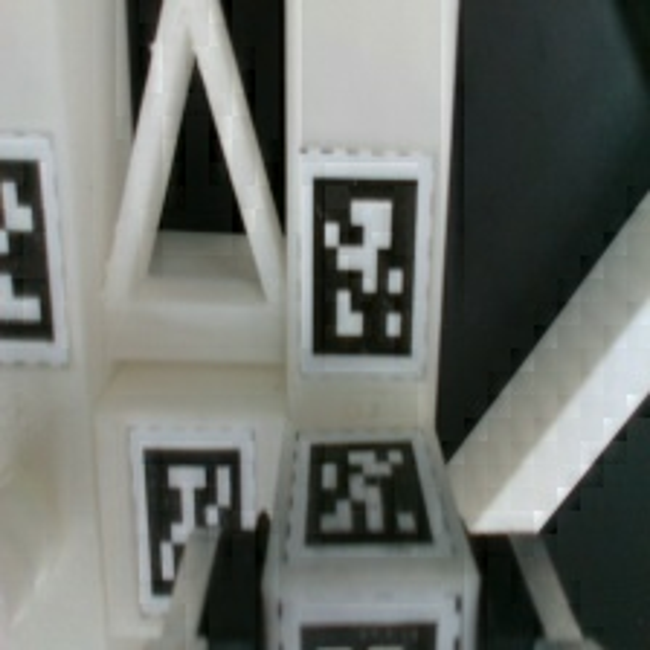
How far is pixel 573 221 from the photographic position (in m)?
0.20

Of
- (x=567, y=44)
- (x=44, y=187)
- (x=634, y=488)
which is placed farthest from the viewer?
(x=634, y=488)

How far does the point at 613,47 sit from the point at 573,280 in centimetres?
5.5

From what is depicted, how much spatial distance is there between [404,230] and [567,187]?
105 mm

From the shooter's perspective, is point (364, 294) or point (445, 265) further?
point (445, 265)

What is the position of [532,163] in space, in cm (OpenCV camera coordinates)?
(8.3, -3.6, 18.9)

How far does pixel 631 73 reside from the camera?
0.18 meters

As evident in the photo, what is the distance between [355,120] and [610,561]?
0.666 ft

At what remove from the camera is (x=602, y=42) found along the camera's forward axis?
0.591 ft

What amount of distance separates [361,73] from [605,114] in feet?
0.41

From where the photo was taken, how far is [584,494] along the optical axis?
224 millimetres

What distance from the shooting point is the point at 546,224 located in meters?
0.20

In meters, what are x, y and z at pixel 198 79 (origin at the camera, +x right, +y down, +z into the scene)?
(-0.049, -0.051, 0.173)

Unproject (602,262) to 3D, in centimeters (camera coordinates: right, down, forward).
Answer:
(11.7, -1.4, 19.7)

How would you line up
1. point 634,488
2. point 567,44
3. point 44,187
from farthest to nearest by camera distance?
point 634,488
point 567,44
point 44,187

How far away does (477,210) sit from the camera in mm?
192

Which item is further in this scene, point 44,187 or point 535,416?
point 535,416

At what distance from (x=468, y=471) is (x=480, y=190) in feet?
0.23

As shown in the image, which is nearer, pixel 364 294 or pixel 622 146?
pixel 364 294

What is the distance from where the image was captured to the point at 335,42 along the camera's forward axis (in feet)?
0.38

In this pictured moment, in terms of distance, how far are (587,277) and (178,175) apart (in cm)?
17.4

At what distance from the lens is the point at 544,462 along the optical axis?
186mm

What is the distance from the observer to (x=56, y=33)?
0.12m
